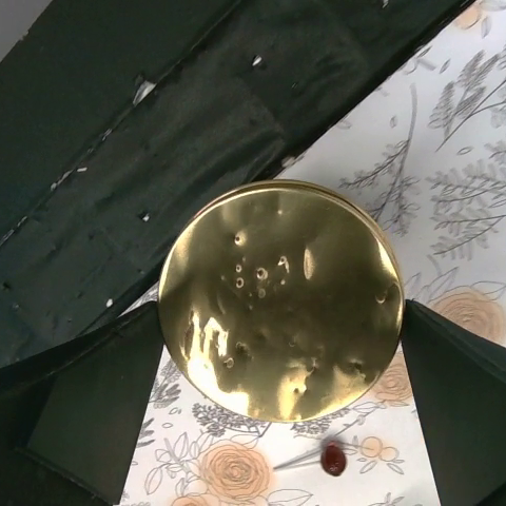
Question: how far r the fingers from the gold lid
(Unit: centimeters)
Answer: 2.4

